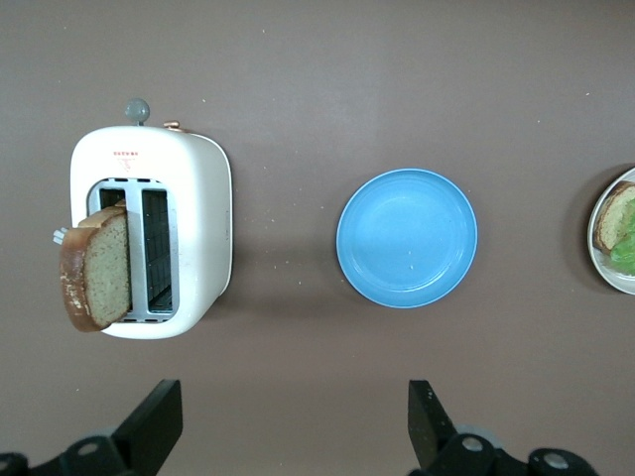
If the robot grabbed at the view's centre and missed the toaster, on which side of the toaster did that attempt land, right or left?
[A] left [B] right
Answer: [B] right
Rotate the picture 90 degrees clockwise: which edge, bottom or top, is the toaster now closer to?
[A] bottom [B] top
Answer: [B] top
